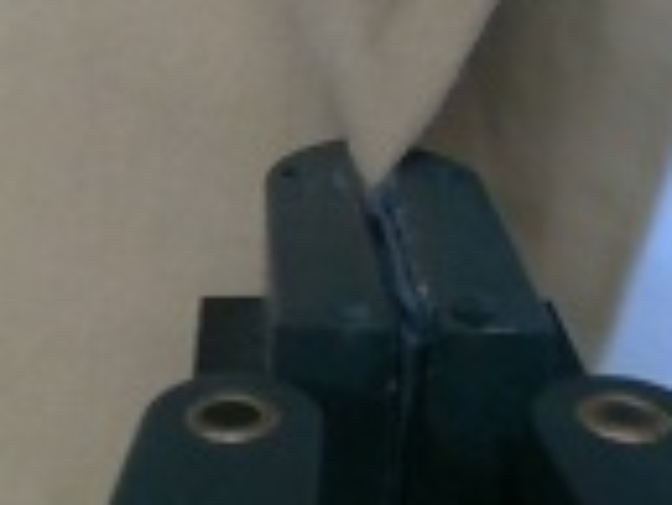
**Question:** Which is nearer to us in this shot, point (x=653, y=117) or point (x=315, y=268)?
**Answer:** point (x=315, y=268)

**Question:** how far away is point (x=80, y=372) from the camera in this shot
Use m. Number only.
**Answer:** 0.140

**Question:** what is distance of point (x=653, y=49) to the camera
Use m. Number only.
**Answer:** 0.154

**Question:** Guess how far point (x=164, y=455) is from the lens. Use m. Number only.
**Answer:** 0.070

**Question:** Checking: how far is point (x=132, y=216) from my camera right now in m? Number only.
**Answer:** 0.150

